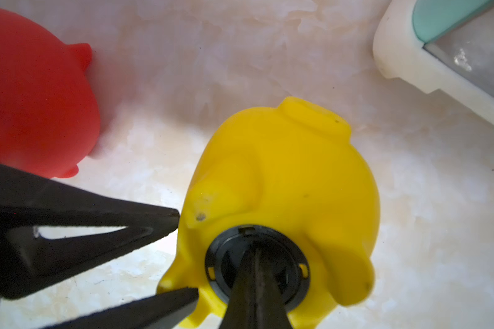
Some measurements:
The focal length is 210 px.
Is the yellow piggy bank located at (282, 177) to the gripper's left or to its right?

Right.

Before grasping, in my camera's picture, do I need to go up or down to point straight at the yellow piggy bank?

Up.

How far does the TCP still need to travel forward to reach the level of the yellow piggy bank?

0.6 cm.

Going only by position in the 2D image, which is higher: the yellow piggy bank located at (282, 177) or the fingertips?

The yellow piggy bank located at (282, 177).

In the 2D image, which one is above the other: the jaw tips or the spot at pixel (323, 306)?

The jaw tips.

